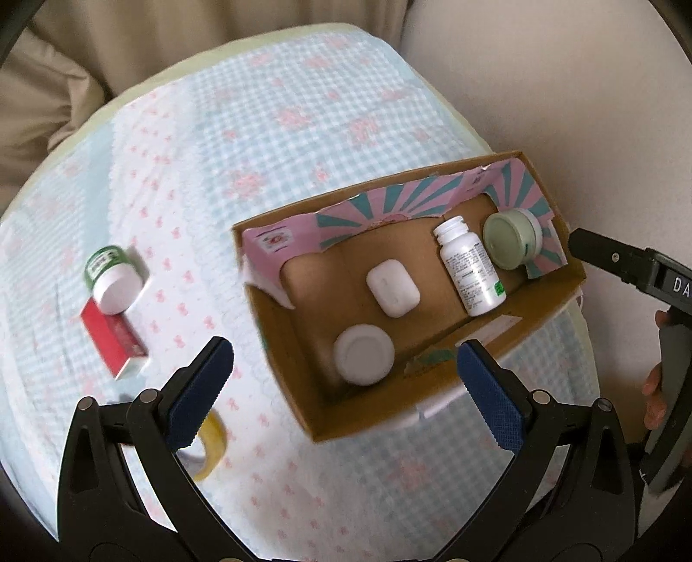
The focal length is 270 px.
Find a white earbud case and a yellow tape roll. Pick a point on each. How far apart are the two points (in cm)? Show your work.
White earbud case: at (393, 288), depth ≈ 27.0 cm
Yellow tape roll: at (210, 450), depth ≈ 19.9 cm
Gap across the image ≈ 25.2 cm
Depth gap = 27.0 - 19.9 = 7.1 cm
Straight-line distance = sqrt(gap across the image^2 + depth gap^2) = sqrt(25.2^2 + 7.1^2) = 26.2 cm
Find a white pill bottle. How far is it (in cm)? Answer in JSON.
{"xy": [471, 268], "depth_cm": 25.5}
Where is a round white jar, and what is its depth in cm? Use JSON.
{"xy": [363, 356], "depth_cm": 22.0}
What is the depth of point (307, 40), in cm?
39.4
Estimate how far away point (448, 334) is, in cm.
27.5
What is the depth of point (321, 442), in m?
0.156
